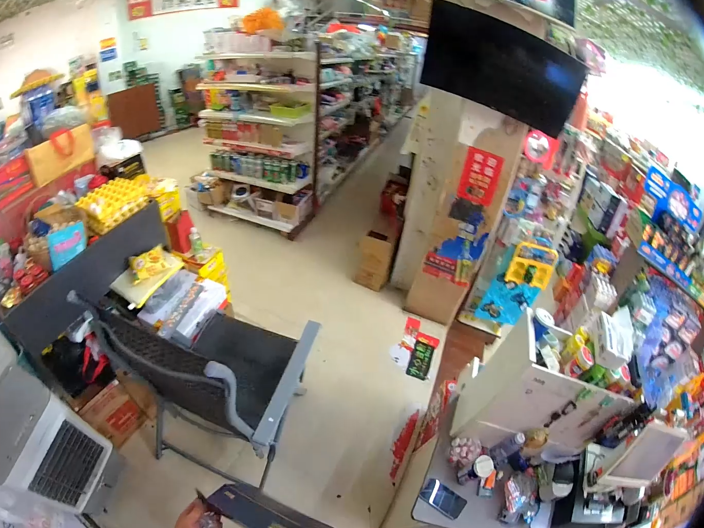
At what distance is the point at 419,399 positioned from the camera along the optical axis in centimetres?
167.6

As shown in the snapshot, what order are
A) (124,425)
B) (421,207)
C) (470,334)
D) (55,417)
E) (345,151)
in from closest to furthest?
(55,417) → (124,425) → (421,207) → (470,334) → (345,151)

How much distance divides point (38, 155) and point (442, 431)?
6.608ft

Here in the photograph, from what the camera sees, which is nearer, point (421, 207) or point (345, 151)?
point (421, 207)

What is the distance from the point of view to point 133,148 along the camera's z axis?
1348mm

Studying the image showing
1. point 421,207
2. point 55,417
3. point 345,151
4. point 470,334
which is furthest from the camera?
point 345,151

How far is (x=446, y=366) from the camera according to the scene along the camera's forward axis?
1.964m

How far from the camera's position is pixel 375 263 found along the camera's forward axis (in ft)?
7.556

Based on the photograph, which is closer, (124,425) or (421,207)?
(124,425)

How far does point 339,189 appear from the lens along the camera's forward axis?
3333 millimetres

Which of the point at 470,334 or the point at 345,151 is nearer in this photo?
the point at 470,334

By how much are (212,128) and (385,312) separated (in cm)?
201.3

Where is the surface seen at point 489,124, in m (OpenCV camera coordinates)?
(0.696, -0.651, 1.316)

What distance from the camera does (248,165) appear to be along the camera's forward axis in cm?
235.7

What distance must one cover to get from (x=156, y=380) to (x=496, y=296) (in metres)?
1.936

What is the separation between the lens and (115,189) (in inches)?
45.81

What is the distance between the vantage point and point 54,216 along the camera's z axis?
0.956m

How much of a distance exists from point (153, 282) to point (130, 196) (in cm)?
41.8

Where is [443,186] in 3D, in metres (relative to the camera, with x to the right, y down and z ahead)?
(0.509, -0.413, 1.629)

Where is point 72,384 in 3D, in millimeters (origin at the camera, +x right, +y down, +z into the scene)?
(-1311, 603, 987)

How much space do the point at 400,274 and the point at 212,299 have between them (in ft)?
4.236

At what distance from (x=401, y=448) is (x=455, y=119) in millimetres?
1666

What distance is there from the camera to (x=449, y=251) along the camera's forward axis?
178.6 centimetres
